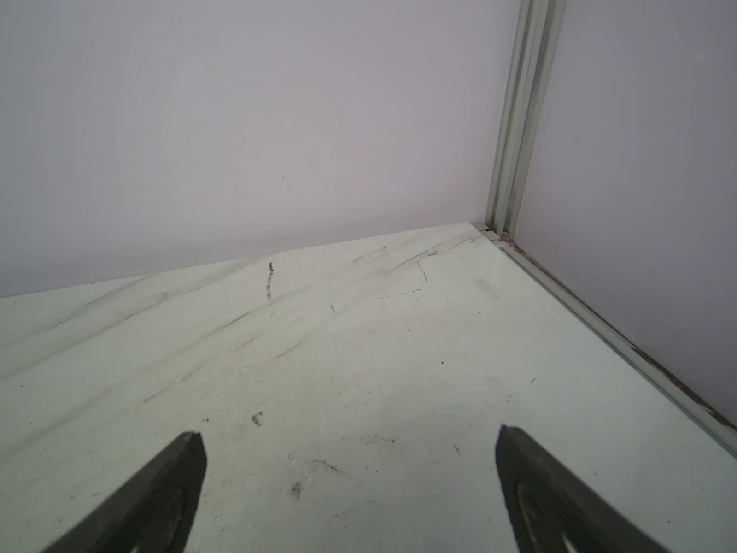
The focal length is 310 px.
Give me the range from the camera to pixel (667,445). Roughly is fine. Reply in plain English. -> Along the camera's viewing axis, pixel (667,445) is 21 centimeters out.
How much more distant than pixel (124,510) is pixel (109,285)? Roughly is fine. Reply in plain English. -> The distance from the camera to pixel (109,285) exceeds that to pixel (124,510) by 29 centimeters.
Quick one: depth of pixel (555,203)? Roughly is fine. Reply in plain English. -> From the viewpoint of this photo, pixel (555,203) is 37 centimeters away.
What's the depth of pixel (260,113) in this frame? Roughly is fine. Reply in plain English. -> In camera coordinates, pixel (260,113) has a depth of 33 centimeters.
